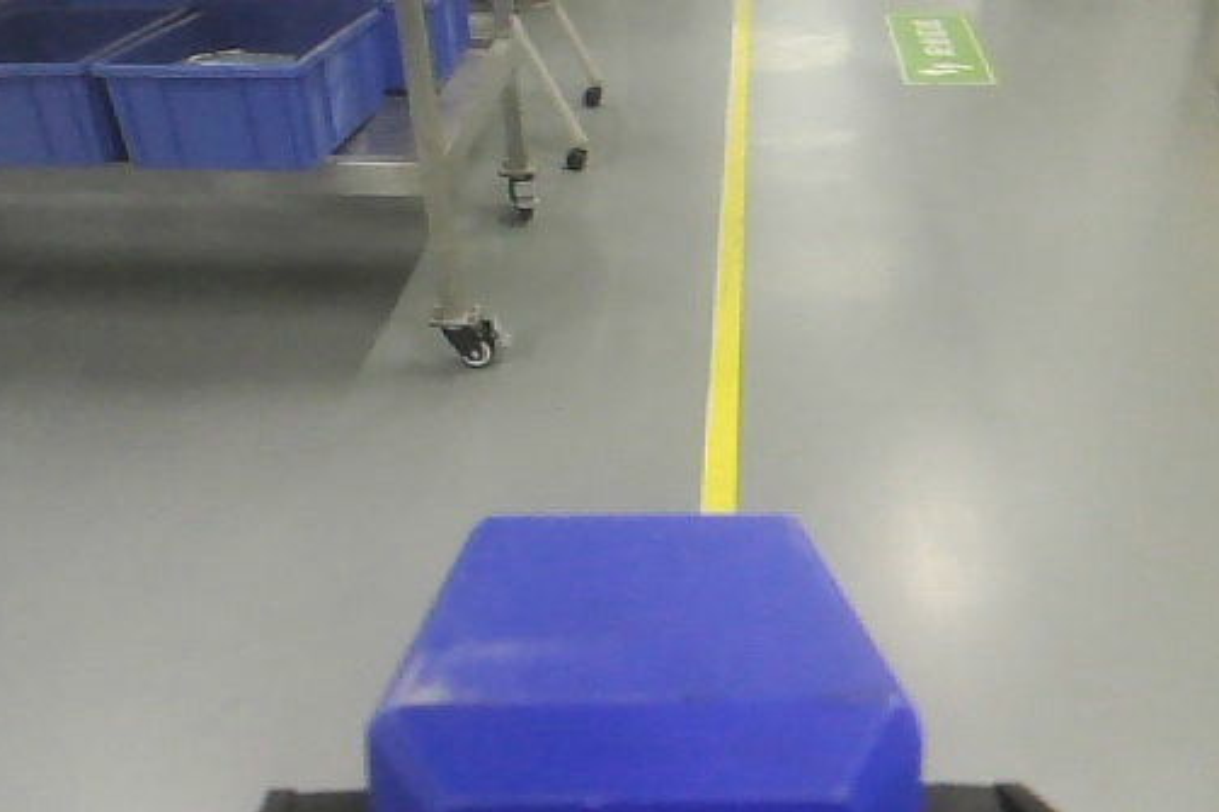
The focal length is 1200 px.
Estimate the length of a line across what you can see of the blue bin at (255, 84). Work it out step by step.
Actual size ≈ 49.0 cm
Opposite edges: (107, 84), (386, 84)
Apparent size = 386 − 107 = 279 px
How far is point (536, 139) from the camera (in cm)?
313.5
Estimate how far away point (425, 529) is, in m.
1.804
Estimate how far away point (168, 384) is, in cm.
218.7
